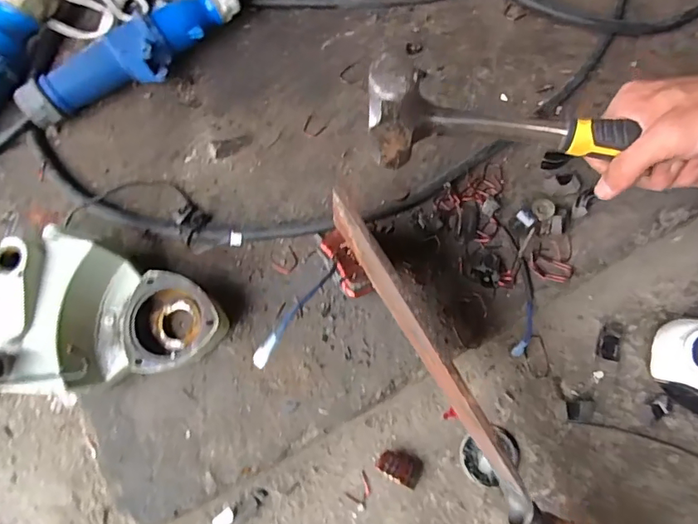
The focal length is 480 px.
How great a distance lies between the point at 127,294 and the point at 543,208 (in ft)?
1.229

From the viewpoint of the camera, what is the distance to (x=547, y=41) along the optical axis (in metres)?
0.530

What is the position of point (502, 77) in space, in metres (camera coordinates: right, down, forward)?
(0.166, -0.198, 0.515)

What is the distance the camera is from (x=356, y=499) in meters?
0.428

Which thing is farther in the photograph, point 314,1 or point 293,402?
point 314,1

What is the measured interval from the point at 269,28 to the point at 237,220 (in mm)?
240

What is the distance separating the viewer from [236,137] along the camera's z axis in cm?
51.4

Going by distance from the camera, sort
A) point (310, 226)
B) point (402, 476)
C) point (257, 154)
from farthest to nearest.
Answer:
point (257, 154) > point (310, 226) > point (402, 476)

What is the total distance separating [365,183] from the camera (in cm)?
48.4

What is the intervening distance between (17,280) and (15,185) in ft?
0.584

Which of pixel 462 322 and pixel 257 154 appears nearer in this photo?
pixel 462 322

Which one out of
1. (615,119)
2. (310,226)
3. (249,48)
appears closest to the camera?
(615,119)

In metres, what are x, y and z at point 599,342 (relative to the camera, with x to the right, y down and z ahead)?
(0.238, 0.076, 0.441)

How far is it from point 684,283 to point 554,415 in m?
0.196

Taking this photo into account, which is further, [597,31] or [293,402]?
[597,31]

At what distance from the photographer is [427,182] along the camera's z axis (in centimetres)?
47.0

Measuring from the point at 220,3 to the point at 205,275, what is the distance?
0.297 m

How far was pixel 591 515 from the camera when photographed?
406mm

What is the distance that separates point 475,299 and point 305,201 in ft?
0.627

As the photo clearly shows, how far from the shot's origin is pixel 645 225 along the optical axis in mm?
437

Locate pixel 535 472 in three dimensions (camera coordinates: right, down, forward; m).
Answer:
(0.169, 0.190, 0.421)

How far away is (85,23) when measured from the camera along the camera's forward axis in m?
0.582

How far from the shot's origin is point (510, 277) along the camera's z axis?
416 millimetres
